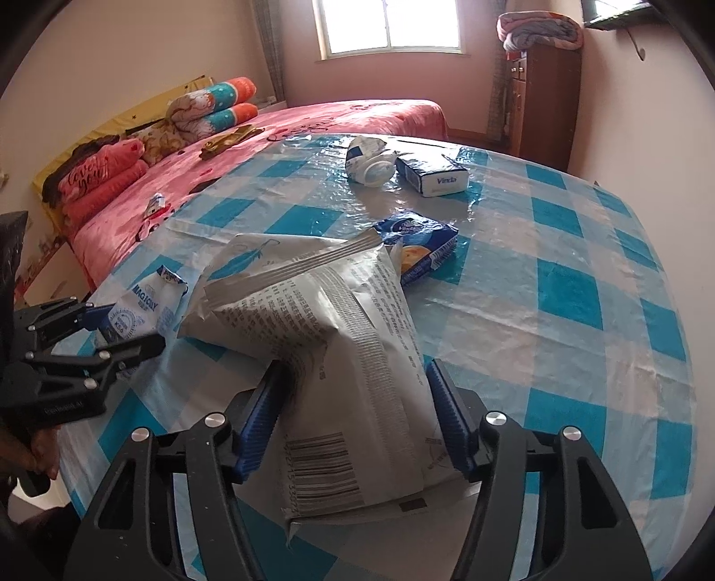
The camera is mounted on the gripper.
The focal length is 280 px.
The estimated depth of the point at (x=411, y=394) from the camera is 92 mm.
The point at (x=536, y=178) sits 277 mm from the camera.
The camera sees the point at (x=595, y=319) at a depth of 139 mm.
In camera coordinates, the point at (x=241, y=109) has a depth of 1675 mm.
